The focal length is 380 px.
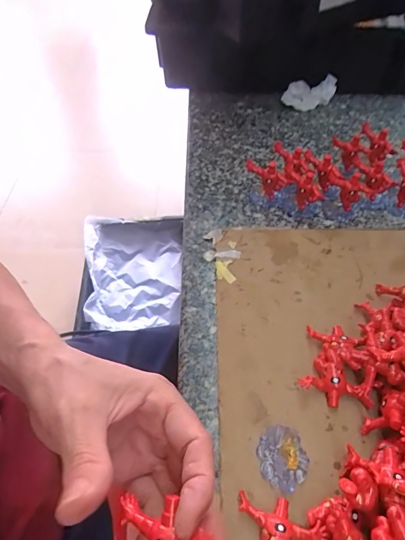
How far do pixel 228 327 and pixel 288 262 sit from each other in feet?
0.29

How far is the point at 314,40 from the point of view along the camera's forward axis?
1.679 ft

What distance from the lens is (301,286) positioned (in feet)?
1.12

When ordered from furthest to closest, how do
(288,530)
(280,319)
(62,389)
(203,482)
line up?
(280,319), (288,530), (62,389), (203,482)

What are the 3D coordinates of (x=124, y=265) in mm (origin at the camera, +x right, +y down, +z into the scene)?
(-229, -14, 1131)

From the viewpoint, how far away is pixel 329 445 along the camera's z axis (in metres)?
0.26

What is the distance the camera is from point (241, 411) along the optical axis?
27.1 cm

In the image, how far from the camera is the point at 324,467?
24.7 centimetres

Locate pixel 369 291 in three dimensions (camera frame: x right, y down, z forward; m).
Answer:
(0.145, 0.019, 0.334)

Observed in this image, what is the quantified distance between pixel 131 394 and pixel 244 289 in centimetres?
16.3

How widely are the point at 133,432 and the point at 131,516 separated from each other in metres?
0.04

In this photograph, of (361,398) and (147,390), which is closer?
(147,390)

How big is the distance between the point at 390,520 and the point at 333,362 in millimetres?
104

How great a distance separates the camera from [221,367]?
0.964 ft

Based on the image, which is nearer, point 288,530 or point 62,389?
point 62,389

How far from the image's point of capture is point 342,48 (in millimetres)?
517

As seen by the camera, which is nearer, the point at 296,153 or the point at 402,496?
the point at 402,496

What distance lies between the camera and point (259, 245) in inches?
14.48

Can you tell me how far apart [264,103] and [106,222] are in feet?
2.44

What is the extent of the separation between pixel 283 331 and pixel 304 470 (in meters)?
0.10

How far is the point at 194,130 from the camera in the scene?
1.695 feet

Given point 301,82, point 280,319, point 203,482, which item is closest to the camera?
point 203,482

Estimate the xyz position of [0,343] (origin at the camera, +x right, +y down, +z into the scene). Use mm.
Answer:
(-135, 49, 256)
